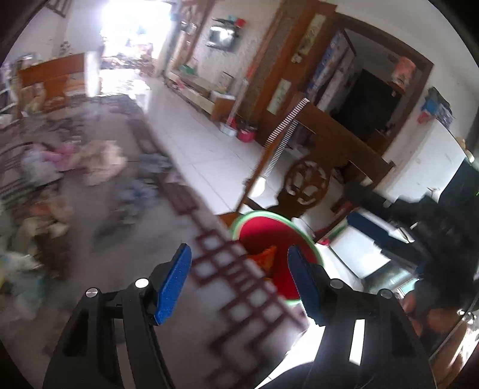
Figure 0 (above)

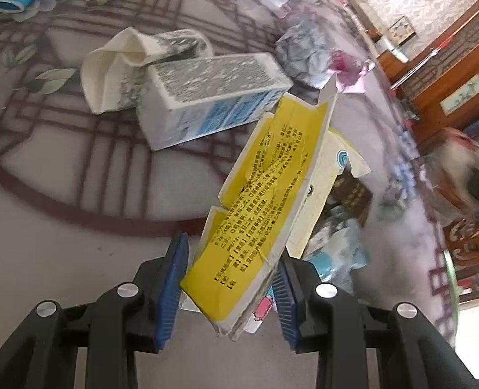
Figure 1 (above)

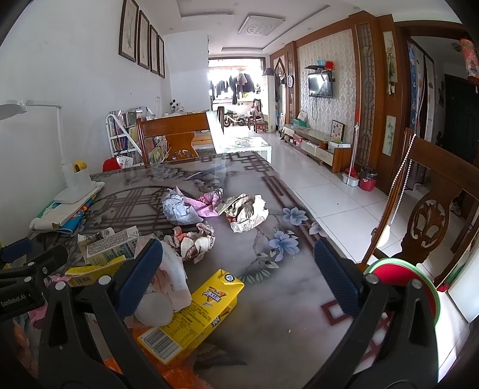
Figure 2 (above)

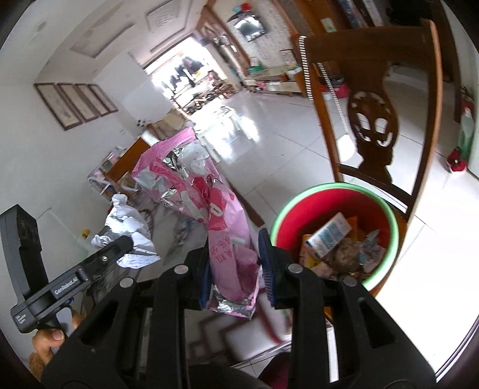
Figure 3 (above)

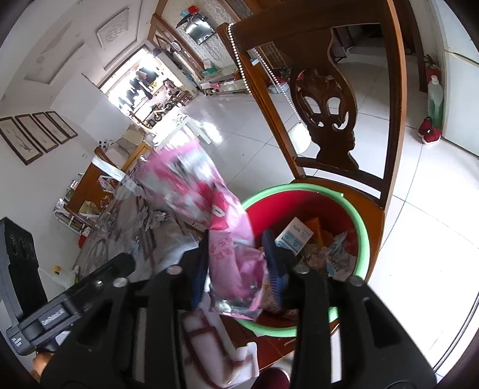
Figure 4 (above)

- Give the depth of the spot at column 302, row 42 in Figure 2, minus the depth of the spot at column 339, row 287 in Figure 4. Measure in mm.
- 2571 mm.
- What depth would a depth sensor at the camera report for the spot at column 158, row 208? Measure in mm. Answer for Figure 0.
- 260 mm.
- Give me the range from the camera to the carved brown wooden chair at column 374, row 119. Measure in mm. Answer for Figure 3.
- 353 mm.
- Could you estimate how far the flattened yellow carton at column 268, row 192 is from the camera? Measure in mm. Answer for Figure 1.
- 110 mm.
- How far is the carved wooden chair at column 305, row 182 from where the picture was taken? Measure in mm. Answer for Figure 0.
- 615 mm.
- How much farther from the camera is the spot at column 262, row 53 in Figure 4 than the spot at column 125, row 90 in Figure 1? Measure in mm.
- 1621 mm.
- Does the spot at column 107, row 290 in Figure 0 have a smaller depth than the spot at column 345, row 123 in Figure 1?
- Yes.
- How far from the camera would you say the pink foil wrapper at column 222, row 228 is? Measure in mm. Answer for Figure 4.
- 106 mm.
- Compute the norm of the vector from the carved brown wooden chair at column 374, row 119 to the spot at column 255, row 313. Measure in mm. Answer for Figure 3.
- 493 mm.
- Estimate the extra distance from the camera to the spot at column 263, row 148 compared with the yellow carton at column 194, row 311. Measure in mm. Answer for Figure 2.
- 1877 mm.
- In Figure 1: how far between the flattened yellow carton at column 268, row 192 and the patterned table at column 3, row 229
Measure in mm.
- 153 mm.
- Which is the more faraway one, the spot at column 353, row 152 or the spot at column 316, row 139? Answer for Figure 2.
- The spot at column 316, row 139.
